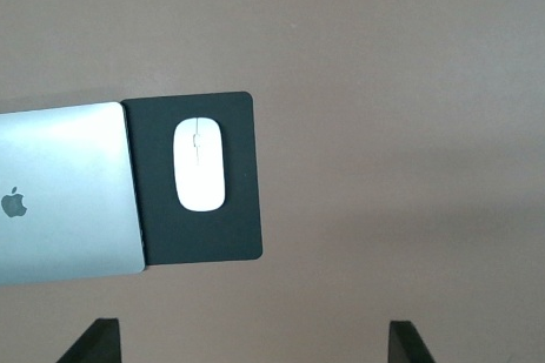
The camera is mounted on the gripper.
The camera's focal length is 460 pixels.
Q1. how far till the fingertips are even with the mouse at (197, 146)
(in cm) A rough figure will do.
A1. 39

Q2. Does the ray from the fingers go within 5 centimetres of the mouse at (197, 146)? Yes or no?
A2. no

